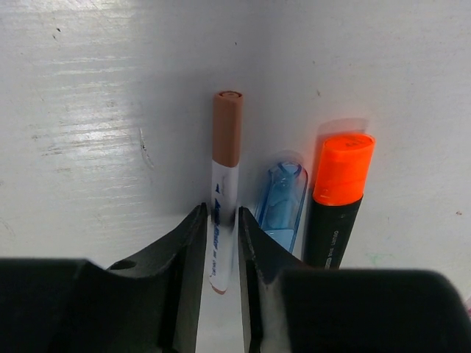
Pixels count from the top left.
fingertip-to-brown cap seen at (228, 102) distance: 5.9 cm
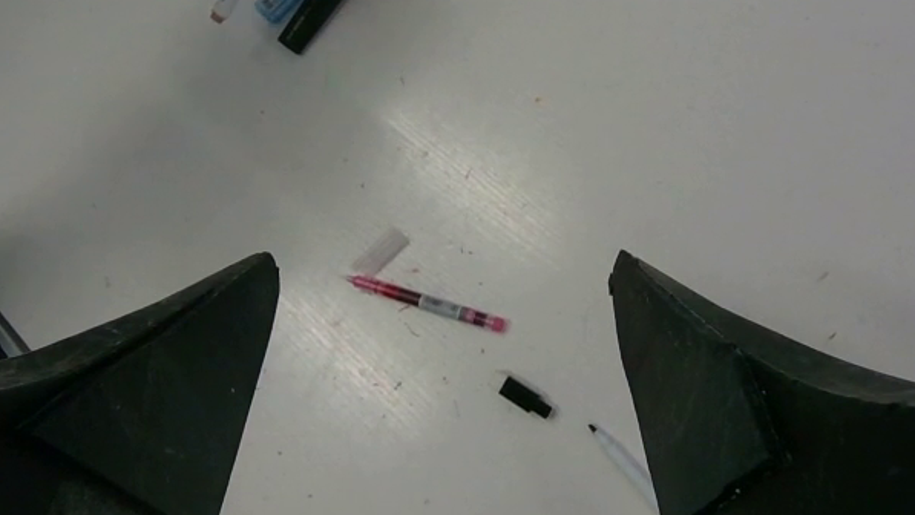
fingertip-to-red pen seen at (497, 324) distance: 26.2 cm
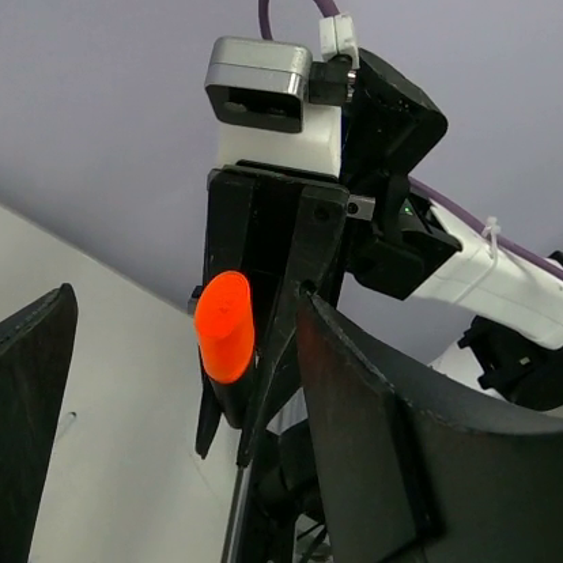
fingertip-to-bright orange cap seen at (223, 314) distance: 4.1 cm
